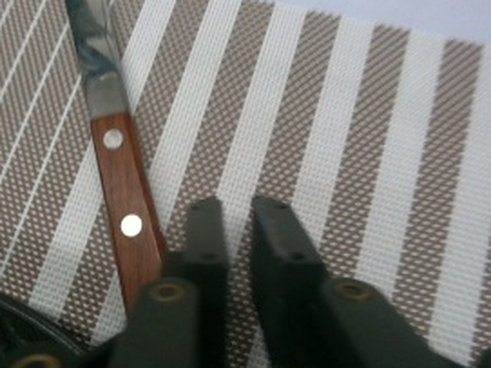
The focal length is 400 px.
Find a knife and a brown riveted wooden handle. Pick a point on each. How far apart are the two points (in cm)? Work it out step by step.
Knife: at (133, 227), depth ≈ 11.1 cm
Brown riveted wooden handle: at (138, 251), depth ≈ 10.9 cm
Offset in the image plane ≈ 0.7 cm
Depth offset = 11.1 - 10.9 = 0.2 cm
Distance = √(offset in the image plane² + depth offset²) = √(0.7² + 0.2²) = 0.7 cm
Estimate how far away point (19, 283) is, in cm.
12.1
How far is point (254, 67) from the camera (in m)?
0.130
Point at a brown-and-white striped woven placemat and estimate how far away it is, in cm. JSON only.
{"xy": [406, 129], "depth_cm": 12.1}
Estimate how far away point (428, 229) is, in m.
0.114
